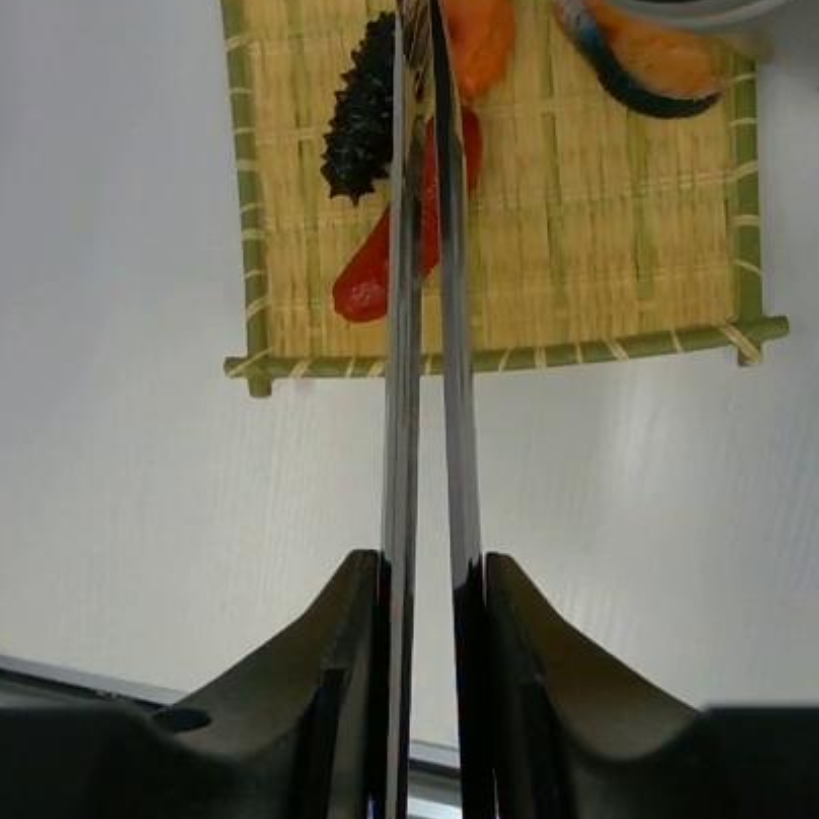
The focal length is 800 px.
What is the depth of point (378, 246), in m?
0.315
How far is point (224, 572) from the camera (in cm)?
37.1
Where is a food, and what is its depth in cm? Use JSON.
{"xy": [359, 140], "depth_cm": 31.2}
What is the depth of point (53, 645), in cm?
39.0
